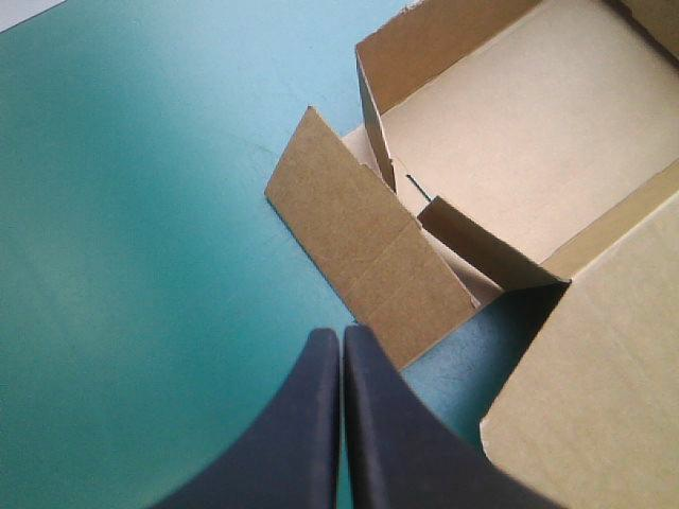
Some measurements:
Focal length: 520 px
<question>I want to know how far pixel (180, 383) is from the camera. No need to be exact.</question>
<answer>0.38 metres</answer>
<question>Of pixel (28, 466) and pixel (216, 67), which sits deeper in the scene?</question>
<answer>pixel (216, 67)</answer>
<question>Give the depth of pixel (159, 212) relative to the camera. No need to be exact.</question>
<answer>0.42 metres</answer>
<question>How much distance separates the camera from pixel (49, 362)? No need to be exact.</question>
<answer>0.39 metres</answer>
<question>how far between pixel (124, 190) and pixel (49, 362)
No need to be exact.</question>
<answer>0.14 metres</answer>
<question>need distance pixel (216, 67) to pixel (28, 466)
No need to be exact.</question>
<answer>0.33 metres</answer>
<question>how far away is pixel (675, 59) from the camera in this shot
No need to be exact.</question>
<answer>0.42 metres</answer>
<question>What's the depth to pixel (124, 190)? No need to be exact.</question>
<answer>0.42 metres</answer>
